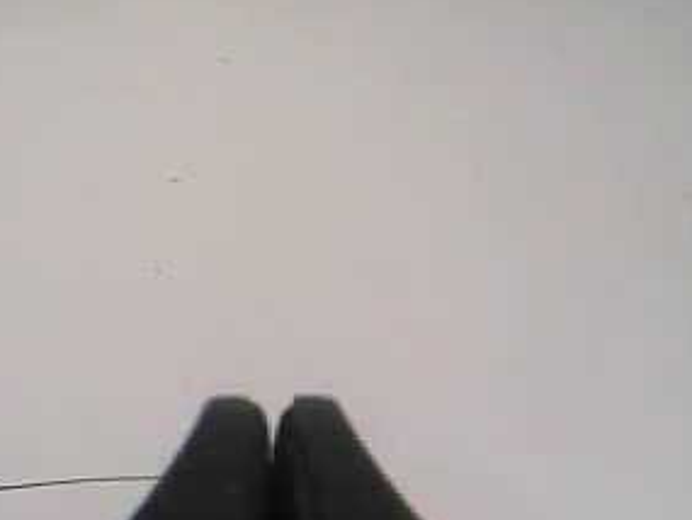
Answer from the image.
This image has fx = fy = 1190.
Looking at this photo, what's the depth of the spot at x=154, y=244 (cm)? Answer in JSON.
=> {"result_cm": 46.1}
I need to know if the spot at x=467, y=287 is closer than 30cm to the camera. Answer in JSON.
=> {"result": false}
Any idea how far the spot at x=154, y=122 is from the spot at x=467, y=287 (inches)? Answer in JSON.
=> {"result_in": 6.8}
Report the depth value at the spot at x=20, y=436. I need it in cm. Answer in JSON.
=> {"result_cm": 37.2}
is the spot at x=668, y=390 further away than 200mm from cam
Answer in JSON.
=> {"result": true}
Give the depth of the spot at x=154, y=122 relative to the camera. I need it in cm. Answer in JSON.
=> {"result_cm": 53.6}
